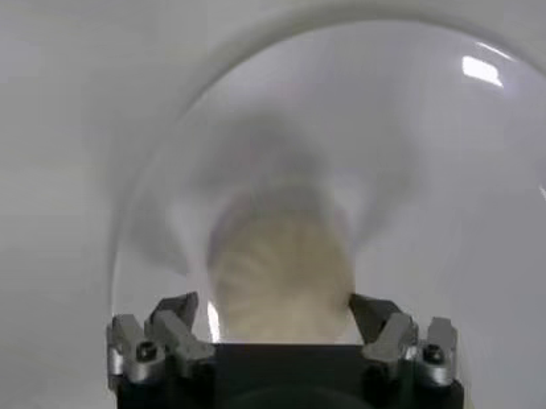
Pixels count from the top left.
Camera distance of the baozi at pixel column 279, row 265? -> 25.3 cm
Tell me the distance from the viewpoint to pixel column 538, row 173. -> 27.7 cm
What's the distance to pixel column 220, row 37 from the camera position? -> 26.1 cm
